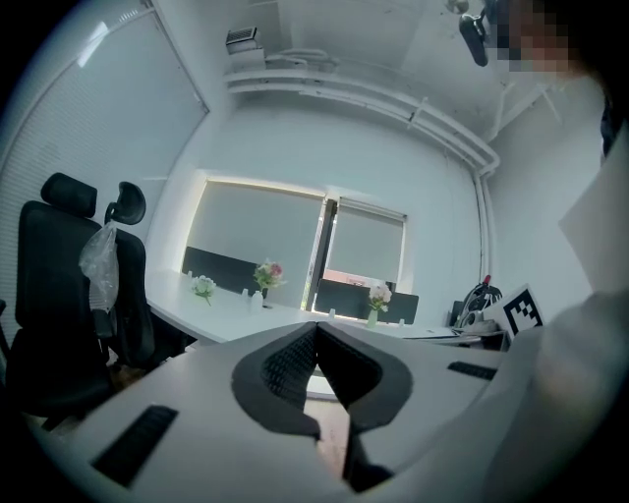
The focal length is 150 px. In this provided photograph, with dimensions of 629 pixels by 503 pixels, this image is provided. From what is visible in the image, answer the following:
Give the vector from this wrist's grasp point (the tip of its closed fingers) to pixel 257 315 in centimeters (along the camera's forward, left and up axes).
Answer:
(60.6, 30.2, -28.7)

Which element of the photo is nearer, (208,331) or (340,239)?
(208,331)

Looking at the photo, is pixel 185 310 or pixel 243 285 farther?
pixel 243 285

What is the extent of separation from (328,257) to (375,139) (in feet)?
4.368

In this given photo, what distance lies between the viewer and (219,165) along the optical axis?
1.165 meters

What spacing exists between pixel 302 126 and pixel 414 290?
6.208 ft

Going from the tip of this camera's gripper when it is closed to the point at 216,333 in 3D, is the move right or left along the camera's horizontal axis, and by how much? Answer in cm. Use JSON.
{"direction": "left", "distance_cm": 35.7}

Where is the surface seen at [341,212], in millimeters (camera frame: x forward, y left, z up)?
(1324, -252, 356)

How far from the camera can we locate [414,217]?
122.4 cm

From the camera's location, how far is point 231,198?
1.270 metres

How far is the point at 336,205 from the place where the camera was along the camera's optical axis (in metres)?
1.396

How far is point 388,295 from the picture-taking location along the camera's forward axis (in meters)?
0.772

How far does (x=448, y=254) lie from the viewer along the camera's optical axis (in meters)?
1.138

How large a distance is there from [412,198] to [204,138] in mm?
2123

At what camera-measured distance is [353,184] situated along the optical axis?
117.6 centimetres

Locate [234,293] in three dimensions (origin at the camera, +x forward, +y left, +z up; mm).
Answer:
(990, 584, -308)

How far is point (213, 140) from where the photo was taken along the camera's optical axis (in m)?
1.199

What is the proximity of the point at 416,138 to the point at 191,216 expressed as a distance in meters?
2.676

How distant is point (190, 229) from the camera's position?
1216 mm

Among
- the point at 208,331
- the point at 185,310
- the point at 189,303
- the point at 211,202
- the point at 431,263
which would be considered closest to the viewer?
the point at 208,331

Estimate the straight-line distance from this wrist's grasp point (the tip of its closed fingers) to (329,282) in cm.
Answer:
90.7

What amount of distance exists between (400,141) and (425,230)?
1040 mm

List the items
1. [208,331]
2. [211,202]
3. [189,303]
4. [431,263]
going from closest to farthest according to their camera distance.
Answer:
[208,331] → [189,303] → [431,263] → [211,202]

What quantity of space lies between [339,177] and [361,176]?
0.651ft

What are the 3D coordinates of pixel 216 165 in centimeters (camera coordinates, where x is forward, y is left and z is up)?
(116.3, 94.0, 83.1)

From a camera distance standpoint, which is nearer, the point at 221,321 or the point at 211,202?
the point at 221,321

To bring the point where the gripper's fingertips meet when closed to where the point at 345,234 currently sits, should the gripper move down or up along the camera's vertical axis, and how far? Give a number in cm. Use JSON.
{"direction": "up", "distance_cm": 20.5}
